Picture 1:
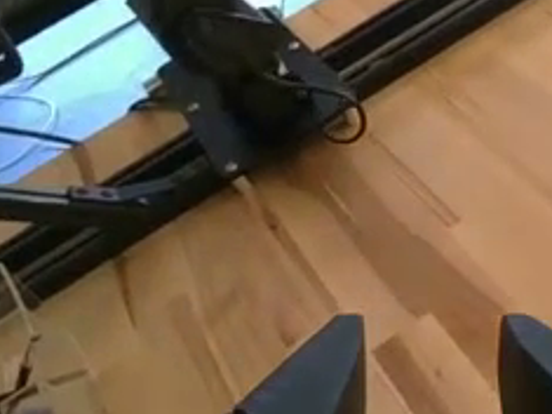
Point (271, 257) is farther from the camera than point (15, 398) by 15.1 cm.
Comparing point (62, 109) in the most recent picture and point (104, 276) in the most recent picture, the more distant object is point (62, 109) in the most recent picture.
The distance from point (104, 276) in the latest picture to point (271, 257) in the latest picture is 14.6 cm.
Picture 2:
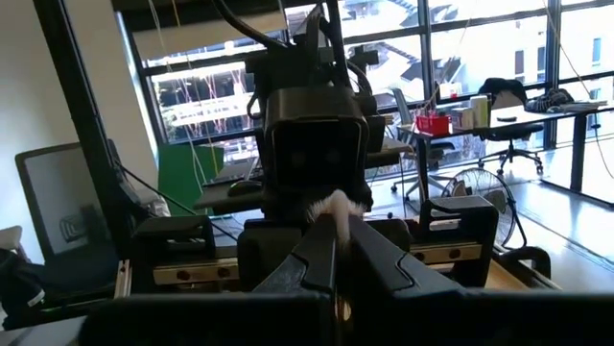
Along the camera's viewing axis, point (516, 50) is 344.8 cm out.
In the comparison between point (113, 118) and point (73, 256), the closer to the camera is point (73, 256).
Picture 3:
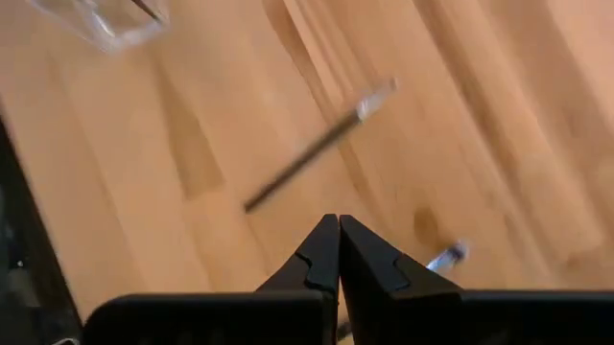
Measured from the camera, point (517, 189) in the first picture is 50.2 cm away.
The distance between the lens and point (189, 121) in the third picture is 22.3 cm.
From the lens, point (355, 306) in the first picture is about 49.1 cm away.
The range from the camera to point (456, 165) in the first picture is 54.2 cm.
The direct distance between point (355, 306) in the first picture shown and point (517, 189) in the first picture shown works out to 13.7 cm.
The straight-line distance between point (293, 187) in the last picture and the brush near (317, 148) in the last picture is 3.2 cm.
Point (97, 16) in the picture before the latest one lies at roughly 286.4 cm from the camera.
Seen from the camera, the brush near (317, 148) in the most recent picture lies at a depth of 22.0 cm.
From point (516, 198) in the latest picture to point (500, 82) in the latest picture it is 8.3 cm.
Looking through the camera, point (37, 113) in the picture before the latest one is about 257.4 cm away.
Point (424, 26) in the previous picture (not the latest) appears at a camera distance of 335.2 cm.
